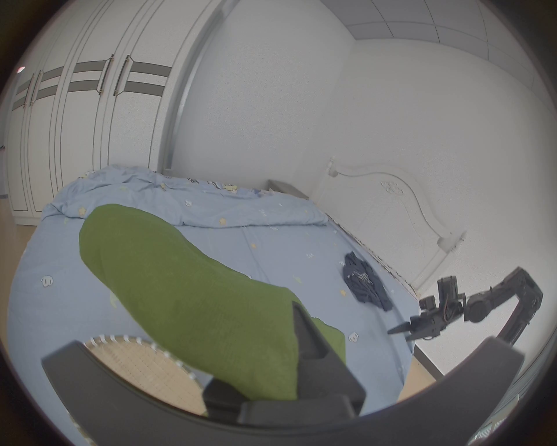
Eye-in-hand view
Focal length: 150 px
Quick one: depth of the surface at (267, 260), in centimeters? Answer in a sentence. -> The surface at (267, 260) sits 59.1 centimeters from the camera.
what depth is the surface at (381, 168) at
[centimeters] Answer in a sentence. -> Along the camera's viewing axis, the surface at (381, 168) is 112.4 centimeters out.
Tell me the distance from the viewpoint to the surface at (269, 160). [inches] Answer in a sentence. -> Measured from the camera, the surface at (269, 160) is 68.0 inches away.
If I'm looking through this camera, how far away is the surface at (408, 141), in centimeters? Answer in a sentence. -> The camera sees the surface at (408, 141) at a depth of 91.5 centimeters.
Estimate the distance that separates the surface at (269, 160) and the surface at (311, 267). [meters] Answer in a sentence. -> A straight line from the surface at (269, 160) to the surface at (311, 267) would be 1.456 meters long.
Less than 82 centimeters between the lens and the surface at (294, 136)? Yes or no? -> No.
